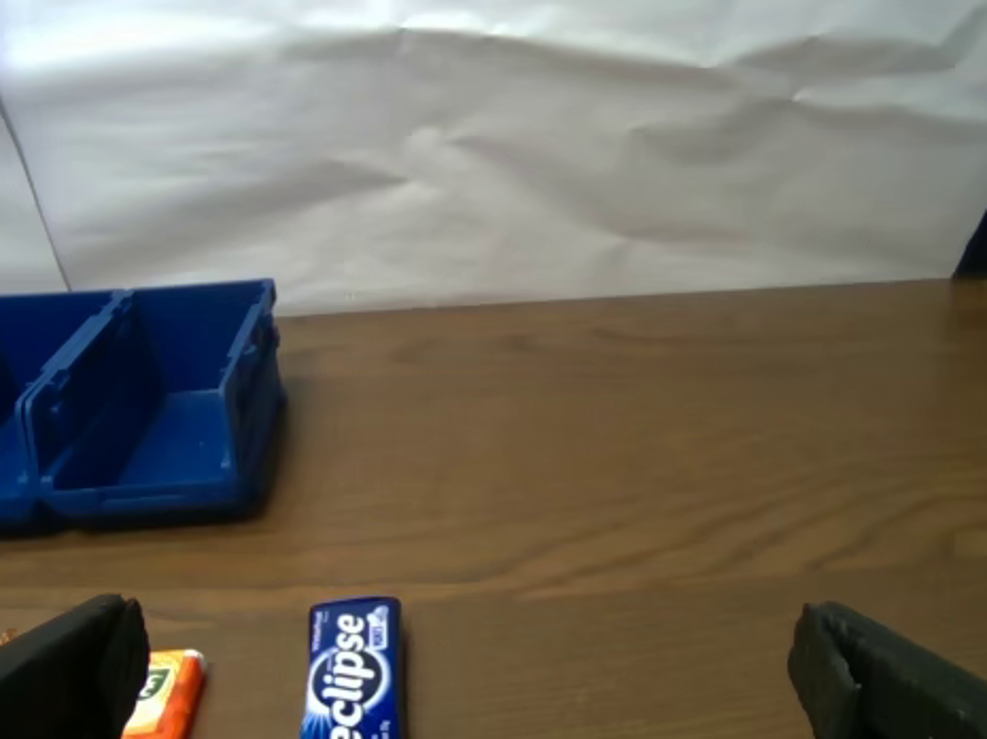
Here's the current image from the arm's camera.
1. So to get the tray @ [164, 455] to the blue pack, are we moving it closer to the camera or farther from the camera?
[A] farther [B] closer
[B] closer
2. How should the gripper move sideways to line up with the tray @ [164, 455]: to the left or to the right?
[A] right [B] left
[B] left
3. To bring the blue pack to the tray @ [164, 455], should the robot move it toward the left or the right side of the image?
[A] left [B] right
[A] left
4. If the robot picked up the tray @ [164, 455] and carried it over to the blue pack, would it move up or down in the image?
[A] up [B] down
[B] down
